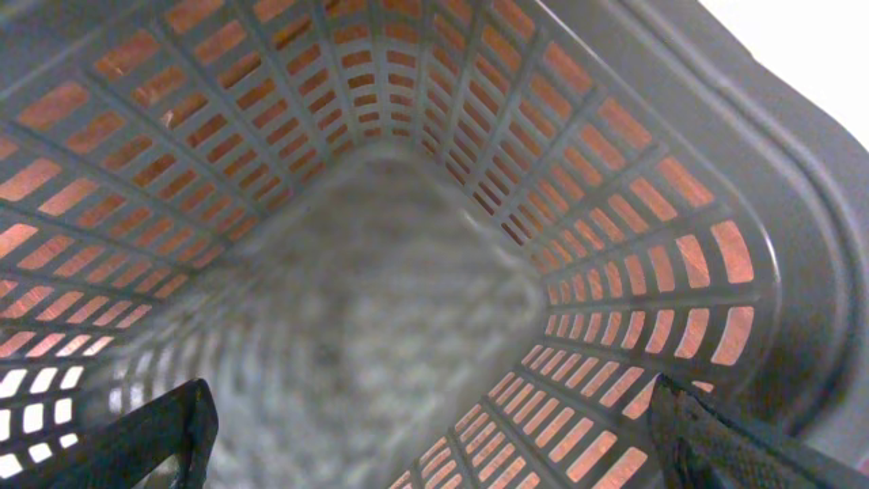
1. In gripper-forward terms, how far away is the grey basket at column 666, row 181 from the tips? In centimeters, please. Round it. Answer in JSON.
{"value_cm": 11}
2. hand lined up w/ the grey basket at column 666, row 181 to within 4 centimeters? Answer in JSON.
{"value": false}
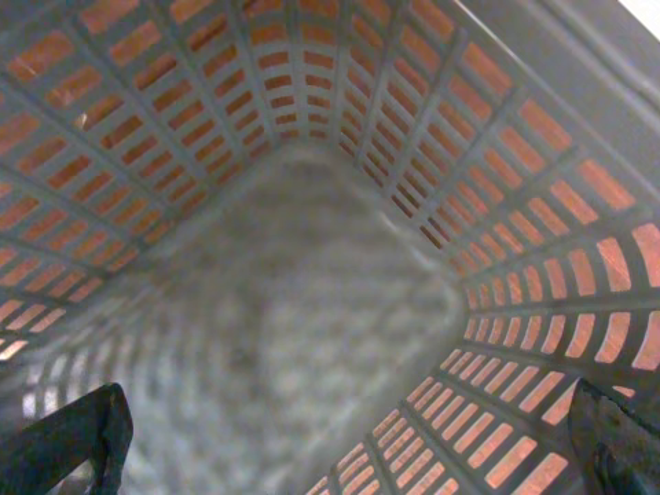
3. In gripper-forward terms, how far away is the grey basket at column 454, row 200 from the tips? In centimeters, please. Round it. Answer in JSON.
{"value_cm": 21}
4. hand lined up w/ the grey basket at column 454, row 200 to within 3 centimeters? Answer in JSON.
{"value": false}
